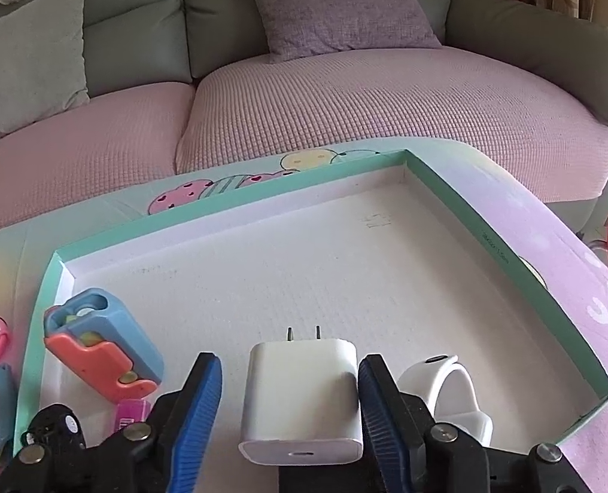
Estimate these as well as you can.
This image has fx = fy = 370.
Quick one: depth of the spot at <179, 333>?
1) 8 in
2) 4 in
1
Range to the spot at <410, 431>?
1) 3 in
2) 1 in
1
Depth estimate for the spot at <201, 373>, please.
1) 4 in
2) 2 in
1
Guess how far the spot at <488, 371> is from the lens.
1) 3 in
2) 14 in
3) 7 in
3
